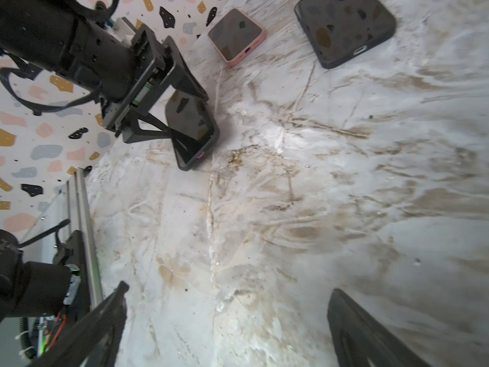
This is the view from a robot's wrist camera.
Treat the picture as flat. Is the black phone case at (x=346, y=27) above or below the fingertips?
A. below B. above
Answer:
B
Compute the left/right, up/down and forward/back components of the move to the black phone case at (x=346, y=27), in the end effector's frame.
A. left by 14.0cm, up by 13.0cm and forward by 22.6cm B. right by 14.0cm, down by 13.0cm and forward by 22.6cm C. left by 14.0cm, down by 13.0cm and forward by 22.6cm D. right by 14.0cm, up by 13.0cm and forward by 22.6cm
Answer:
D
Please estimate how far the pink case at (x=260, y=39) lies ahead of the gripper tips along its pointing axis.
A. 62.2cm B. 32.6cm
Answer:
B
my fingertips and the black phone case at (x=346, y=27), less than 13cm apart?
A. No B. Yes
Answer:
A
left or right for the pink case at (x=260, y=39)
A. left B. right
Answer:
B
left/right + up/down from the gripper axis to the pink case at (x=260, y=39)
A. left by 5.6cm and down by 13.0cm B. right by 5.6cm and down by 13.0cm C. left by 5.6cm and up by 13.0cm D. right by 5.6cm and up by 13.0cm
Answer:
D
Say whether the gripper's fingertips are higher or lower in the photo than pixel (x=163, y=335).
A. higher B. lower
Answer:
A
